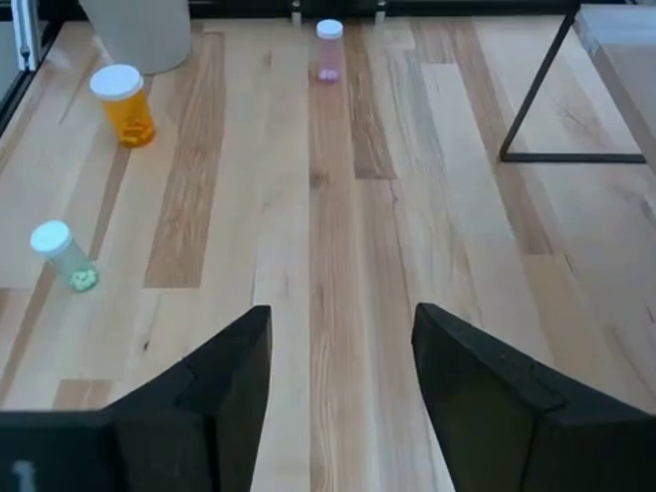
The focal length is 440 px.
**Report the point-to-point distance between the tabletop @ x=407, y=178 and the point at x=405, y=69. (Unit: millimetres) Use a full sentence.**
A straight line from the tabletop @ x=407, y=178 to the point at x=405, y=69 would be 173 millimetres long.

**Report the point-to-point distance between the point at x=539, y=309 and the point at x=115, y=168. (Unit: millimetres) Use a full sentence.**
A straight line from the point at x=539, y=309 to the point at x=115, y=168 would be 393 millimetres long.

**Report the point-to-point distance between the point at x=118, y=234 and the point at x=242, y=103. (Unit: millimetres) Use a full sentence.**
A straight line from the point at x=118, y=234 to the point at x=242, y=103 would be 199 millimetres long.

